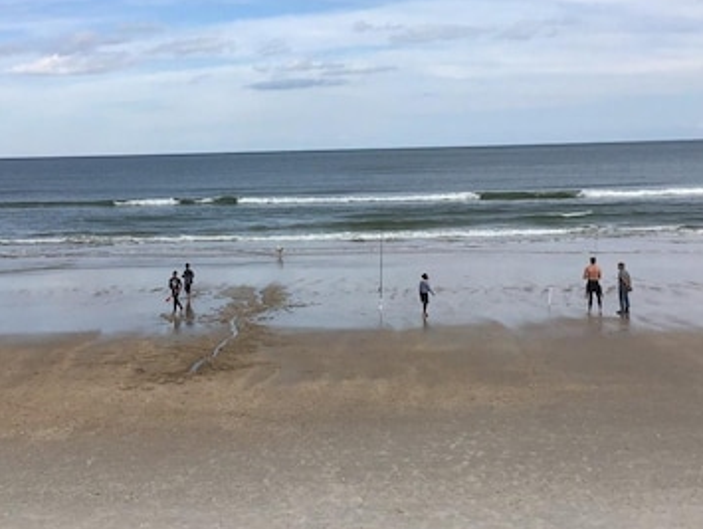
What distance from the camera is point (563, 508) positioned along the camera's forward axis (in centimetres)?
1021

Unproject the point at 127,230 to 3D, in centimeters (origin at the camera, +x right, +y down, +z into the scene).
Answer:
(-1040, -156, 4422)

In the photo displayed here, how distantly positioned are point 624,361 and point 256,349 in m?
6.68

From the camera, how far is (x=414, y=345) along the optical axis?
1849cm

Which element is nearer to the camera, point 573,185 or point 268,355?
point 268,355

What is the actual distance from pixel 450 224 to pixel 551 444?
33.1 metres

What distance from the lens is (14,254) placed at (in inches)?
1418

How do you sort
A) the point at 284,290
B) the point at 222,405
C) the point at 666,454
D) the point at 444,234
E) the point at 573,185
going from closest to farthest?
the point at 666,454, the point at 222,405, the point at 284,290, the point at 444,234, the point at 573,185

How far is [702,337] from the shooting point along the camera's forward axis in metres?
18.6

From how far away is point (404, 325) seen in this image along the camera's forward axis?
20.4 meters

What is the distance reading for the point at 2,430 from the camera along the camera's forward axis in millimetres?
13351

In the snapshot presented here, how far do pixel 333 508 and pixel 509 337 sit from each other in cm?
945

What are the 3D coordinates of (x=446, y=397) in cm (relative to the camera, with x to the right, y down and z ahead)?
(144, 201, 1470)

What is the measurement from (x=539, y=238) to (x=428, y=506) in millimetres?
28969

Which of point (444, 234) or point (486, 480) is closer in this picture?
point (486, 480)

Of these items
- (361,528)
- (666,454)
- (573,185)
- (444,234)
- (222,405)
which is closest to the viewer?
(361,528)

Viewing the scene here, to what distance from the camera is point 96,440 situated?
12793 mm

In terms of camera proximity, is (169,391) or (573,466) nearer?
(573,466)

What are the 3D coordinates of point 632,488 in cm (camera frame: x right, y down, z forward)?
(310, 247, 1078)

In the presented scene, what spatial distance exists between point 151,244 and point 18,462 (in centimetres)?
2696

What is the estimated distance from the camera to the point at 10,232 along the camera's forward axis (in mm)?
45109

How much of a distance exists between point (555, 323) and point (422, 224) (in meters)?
25.1

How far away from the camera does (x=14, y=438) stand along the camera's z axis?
42.5 ft
